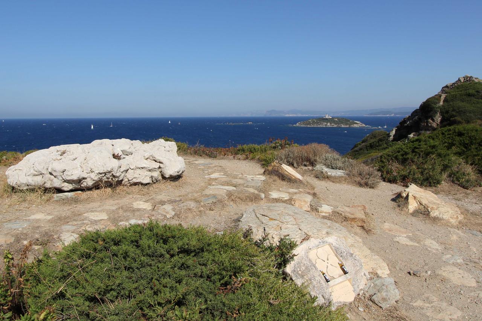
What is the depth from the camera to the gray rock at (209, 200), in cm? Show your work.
Opposite edges: (202, 202), (217, 197)
True size parallel to the image plane: about 34.8 cm
Apparent size = sqrt((217 - 202)^2 + (202 - 197)^2) = 16 px
Focal length: about 270 px
Depth = focal length * true size / apparent size = 270 * 34.8 / 16 = 587.2 cm
